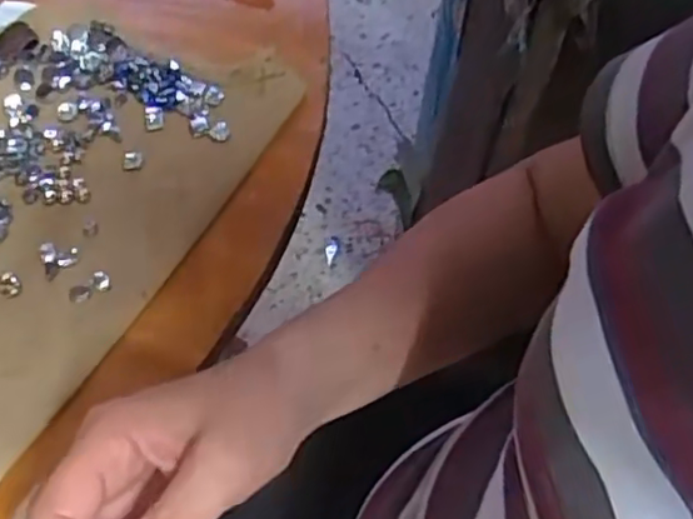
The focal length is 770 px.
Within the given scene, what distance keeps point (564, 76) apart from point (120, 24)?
382 mm

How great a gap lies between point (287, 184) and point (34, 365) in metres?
0.20

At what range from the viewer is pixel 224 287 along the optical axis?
0.46m

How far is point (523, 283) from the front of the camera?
425 mm

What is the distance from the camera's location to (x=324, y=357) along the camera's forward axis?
31.4cm

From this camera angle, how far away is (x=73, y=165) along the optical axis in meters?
0.49

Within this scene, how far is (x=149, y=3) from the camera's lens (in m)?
0.59

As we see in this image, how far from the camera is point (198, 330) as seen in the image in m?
0.44

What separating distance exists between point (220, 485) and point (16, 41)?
0.42 m

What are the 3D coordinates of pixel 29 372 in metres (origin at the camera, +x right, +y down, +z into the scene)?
(-0.179, 0.063, 0.407)

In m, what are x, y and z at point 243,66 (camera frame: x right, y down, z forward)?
(-0.074, -0.132, 0.541)

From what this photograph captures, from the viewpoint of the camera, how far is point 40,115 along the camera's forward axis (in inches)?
20.19

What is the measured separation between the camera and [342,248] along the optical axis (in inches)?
53.71

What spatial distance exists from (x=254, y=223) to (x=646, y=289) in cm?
27.9

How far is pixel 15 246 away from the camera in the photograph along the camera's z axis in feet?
1.49

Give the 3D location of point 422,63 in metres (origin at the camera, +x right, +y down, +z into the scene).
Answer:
(0.140, -0.393, 1.659)

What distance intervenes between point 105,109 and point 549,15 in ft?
1.19

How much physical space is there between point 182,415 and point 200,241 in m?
0.23
